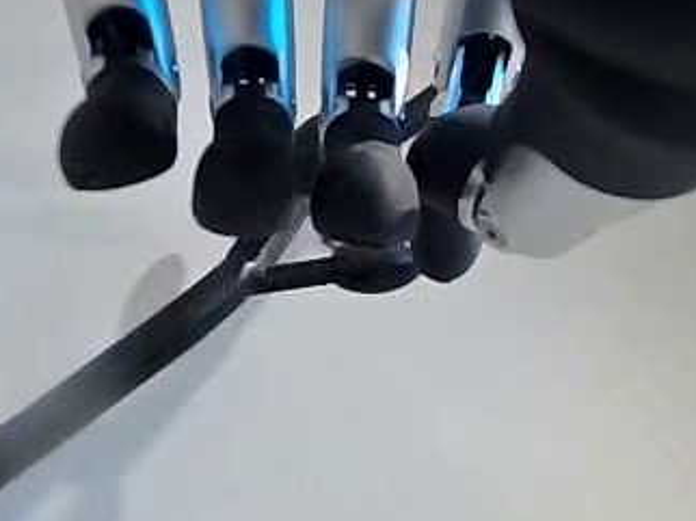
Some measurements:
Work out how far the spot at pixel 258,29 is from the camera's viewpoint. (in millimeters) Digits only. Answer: 143
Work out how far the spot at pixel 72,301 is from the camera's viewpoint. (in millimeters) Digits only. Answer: 392
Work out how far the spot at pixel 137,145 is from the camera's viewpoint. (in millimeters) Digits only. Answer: 116
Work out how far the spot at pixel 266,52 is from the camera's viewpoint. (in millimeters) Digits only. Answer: 146
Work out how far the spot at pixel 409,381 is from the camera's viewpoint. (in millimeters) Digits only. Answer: 467
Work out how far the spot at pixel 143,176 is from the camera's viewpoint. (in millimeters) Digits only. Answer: 120
